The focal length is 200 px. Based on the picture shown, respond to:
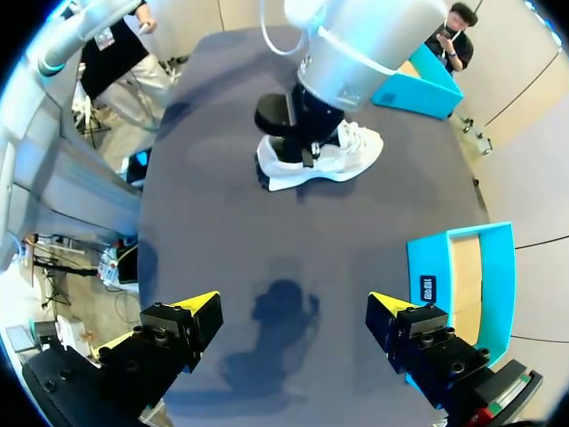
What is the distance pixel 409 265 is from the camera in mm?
386

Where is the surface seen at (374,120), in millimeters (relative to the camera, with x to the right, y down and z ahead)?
(246, -263, 489)

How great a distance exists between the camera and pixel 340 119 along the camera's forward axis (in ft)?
0.835

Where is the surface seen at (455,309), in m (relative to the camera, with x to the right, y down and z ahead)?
(0.450, 0.251, 0.351)

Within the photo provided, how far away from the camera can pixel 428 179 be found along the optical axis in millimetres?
444

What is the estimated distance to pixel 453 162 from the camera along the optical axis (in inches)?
18.17

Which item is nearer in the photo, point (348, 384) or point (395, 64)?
point (395, 64)

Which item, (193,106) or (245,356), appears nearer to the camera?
(245,356)

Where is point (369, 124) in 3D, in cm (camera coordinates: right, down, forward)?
(22.7, -24.6, 48.5)

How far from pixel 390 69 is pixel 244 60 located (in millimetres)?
624

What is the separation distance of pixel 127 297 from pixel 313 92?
5.488 ft

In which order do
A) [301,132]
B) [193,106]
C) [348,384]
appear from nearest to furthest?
[301,132] → [348,384] → [193,106]

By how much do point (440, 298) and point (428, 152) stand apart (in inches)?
16.26

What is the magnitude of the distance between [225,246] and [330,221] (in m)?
0.225

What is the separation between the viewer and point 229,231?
416 millimetres

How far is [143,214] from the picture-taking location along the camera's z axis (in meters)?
0.428

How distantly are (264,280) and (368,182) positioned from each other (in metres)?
0.315

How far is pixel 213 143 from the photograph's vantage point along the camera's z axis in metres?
0.472

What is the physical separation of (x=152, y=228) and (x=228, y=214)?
205 millimetres

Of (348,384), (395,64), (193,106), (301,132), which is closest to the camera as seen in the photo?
(395,64)

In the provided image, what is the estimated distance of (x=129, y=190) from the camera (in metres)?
0.689

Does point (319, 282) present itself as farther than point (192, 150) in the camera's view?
No

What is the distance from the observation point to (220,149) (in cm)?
46.7
